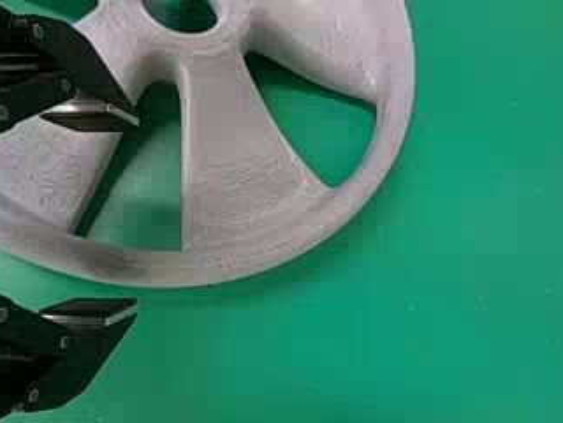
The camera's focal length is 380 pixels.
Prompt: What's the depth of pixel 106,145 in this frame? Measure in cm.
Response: Around 19.8cm.

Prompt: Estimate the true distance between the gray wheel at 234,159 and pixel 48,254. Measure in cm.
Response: It comes to 10.0cm.

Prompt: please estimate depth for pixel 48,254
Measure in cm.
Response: 16.8cm from the camera.

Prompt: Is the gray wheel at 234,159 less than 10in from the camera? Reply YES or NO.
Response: YES

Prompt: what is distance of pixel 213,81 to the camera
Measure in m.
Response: 0.205m from the camera.

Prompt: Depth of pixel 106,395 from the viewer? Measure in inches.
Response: Estimated at 7.5in.

